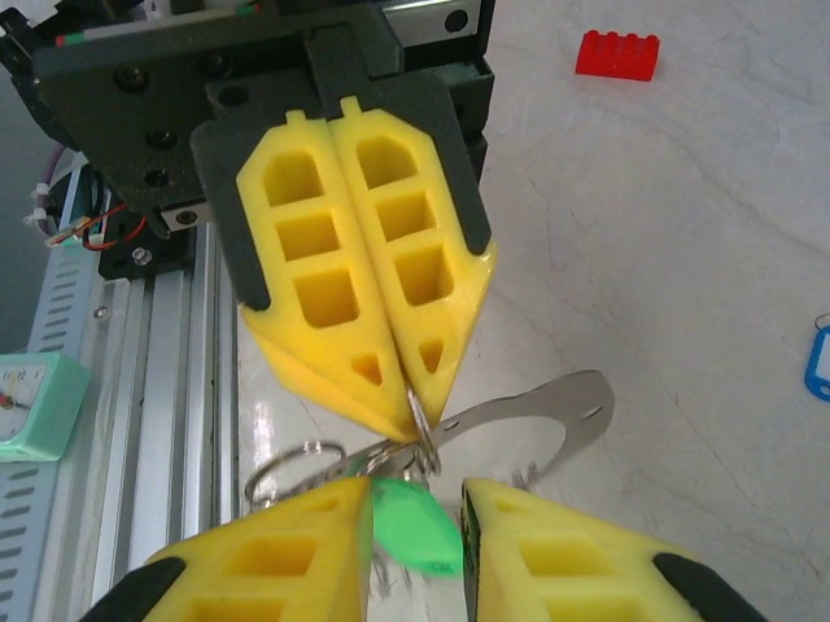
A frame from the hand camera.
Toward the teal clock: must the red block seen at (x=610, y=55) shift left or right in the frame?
left
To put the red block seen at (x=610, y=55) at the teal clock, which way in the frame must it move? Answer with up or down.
down
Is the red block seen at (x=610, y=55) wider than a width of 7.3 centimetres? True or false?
false
